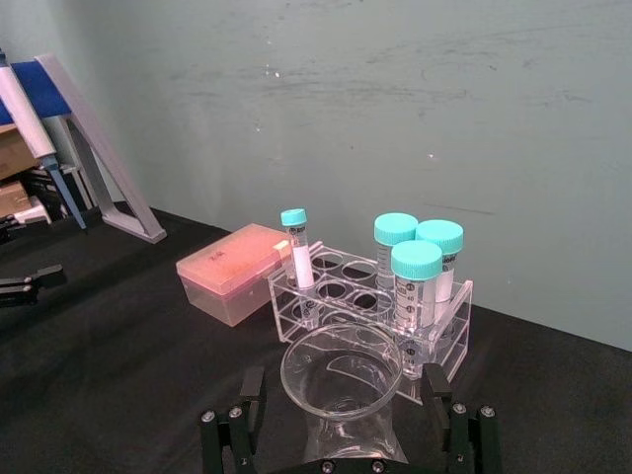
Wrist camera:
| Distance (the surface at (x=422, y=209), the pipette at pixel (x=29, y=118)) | 594 millimetres |
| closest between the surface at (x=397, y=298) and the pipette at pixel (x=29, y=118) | The surface at (x=397, y=298) |
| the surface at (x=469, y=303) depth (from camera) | 317 millimetres |
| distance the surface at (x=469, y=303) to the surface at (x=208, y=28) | 796 millimetres |
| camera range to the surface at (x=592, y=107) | 489 millimetres |
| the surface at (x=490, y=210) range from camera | 626 millimetres |
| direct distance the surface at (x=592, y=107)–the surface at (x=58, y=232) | 833 millimetres |
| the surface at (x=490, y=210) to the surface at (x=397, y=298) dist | 425 millimetres |
